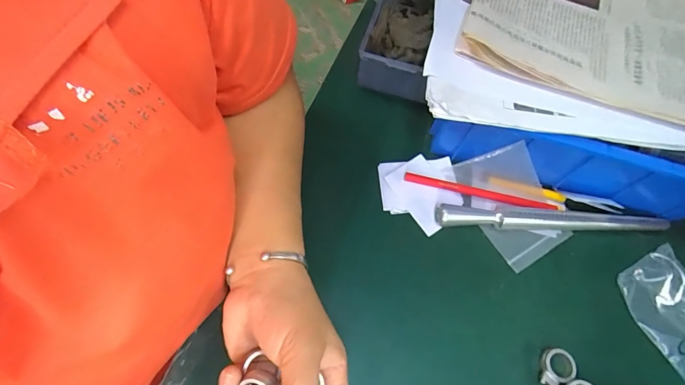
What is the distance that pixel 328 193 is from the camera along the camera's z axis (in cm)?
37.8

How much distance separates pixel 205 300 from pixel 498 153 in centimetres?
29.1

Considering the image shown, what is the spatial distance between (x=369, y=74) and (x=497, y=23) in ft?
0.451

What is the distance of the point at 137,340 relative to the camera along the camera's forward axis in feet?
0.713

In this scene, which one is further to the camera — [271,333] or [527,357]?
[527,357]

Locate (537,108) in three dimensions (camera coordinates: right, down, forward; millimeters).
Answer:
(172, -74, 318)

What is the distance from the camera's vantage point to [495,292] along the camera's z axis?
1.106 ft

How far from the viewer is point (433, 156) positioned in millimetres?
390

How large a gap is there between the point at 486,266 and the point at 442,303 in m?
0.058

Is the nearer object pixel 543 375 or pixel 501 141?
pixel 543 375

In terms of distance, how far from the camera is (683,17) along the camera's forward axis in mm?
353

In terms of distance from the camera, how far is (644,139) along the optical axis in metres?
0.305

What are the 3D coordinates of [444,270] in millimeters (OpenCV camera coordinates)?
(97, 74, 343)

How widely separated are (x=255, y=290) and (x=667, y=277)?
37.1cm

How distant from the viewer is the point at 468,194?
373 millimetres

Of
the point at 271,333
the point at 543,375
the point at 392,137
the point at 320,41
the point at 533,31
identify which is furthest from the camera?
the point at 320,41

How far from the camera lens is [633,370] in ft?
1.032

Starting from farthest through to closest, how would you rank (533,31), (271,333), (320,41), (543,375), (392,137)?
(320,41) → (392,137) → (533,31) → (543,375) → (271,333)

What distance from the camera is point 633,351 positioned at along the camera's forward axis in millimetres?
322

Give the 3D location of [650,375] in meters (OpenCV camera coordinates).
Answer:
(0.266, 0.158, 0.313)

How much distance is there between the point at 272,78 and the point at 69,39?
0.154 metres

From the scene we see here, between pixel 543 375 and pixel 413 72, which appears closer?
pixel 543 375

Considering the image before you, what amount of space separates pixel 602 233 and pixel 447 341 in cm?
20.1
